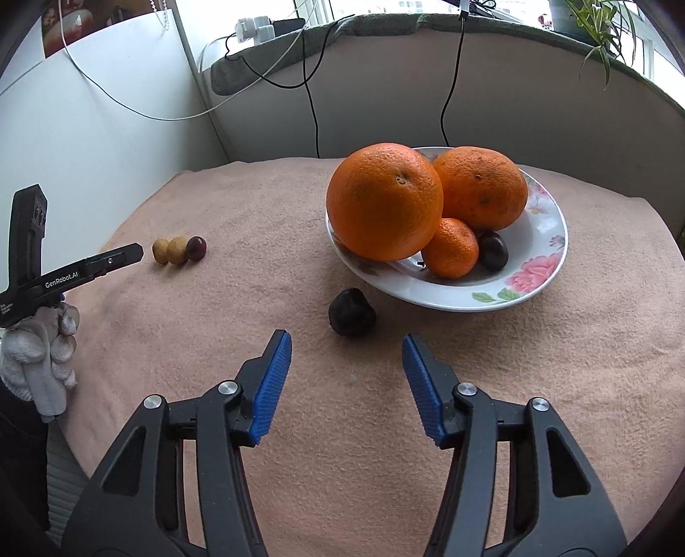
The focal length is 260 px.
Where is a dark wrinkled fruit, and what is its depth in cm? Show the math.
Pixel: (350, 314)
Opposite edges: (337, 295), (363, 334)
Apparent size = √((363 − 337)² + (334 − 295)²) = 47 px
Physical size ≈ 2.7 cm
Depth = focal length × physical size ÷ apparent size = 260 × 2.7 ÷ 47 = 14.9 cm
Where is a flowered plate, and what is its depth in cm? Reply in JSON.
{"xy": [536, 242], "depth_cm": 14.4}
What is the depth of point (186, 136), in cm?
43.6
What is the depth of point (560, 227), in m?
0.134
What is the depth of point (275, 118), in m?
0.436
